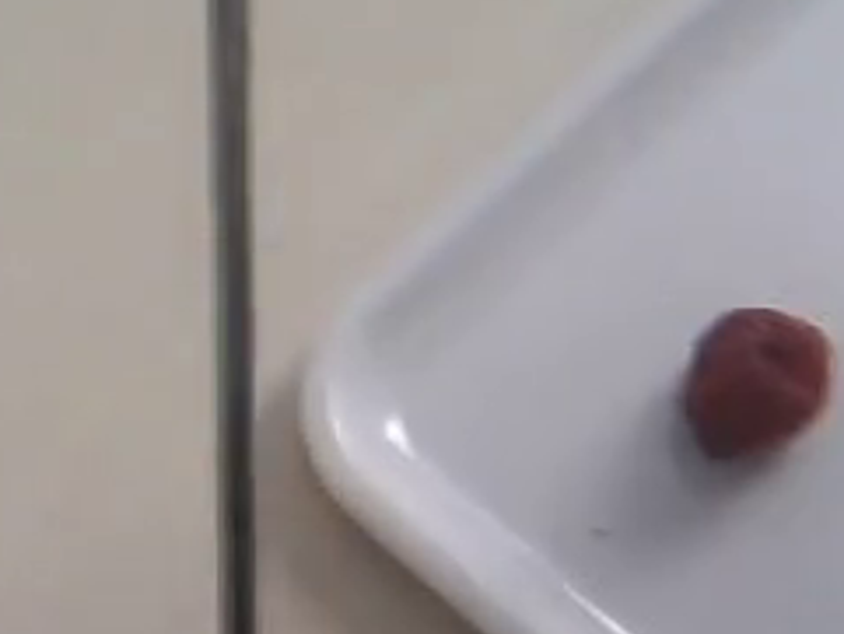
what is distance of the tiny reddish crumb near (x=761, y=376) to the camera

0.287 m

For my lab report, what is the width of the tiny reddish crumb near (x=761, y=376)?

0.023 m

